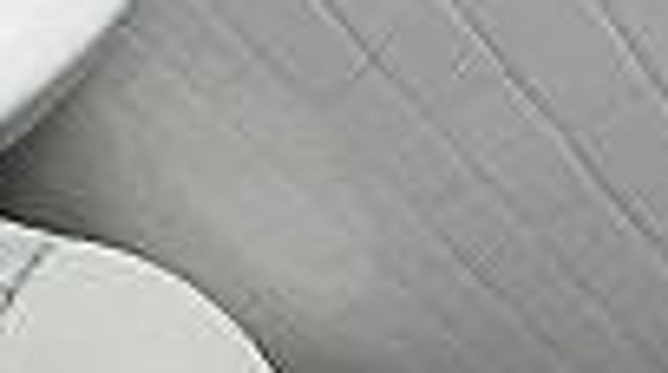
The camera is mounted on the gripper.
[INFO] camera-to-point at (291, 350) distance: 783 mm
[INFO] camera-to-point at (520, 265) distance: 600 mm
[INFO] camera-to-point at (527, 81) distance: 492 mm
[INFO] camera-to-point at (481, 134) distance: 528 mm
